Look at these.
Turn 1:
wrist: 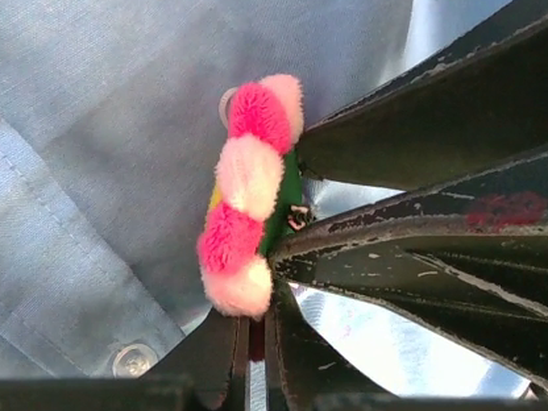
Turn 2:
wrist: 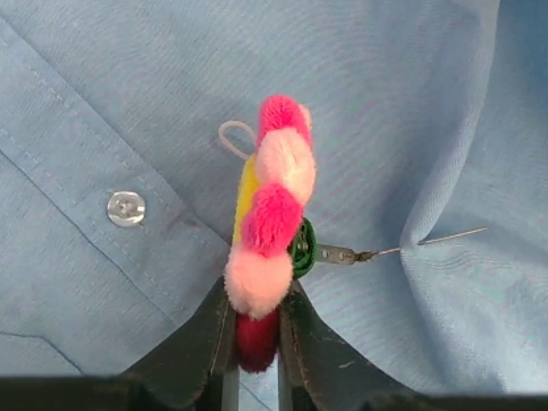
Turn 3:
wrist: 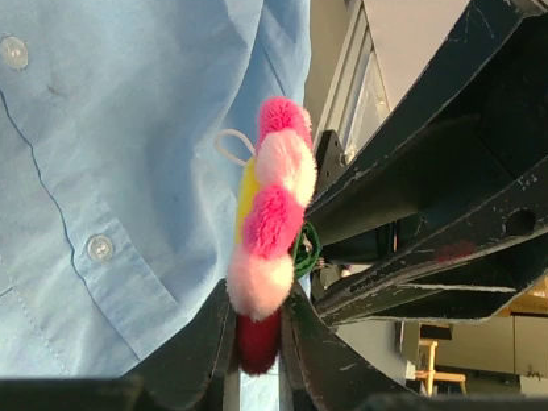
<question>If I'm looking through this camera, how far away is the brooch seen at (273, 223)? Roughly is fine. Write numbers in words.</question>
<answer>Ten centimetres.</answer>
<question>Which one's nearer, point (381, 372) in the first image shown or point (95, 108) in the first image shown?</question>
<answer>Point (95, 108) in the first image shown.</answer>
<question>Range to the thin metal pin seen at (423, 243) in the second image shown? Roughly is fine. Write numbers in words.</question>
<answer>Fifteen centimetres.</answer>
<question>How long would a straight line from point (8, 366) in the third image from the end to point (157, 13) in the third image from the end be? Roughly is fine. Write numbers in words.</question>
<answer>Eight centimetres.</answer>
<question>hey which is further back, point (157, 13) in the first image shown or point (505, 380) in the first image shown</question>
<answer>Point (505, 380) in the first image shown.</answer>
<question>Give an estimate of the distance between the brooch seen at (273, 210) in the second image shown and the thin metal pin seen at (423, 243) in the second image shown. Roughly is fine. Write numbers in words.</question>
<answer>Seven centimetres.</answer>
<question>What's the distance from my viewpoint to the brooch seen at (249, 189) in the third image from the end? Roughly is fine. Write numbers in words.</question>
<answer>Ten centimetres.</answer>
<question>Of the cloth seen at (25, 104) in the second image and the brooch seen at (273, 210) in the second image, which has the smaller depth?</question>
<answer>The brooch.</answer>
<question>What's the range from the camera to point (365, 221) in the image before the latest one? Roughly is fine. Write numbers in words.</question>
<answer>Eighteen centimetres.</answer>
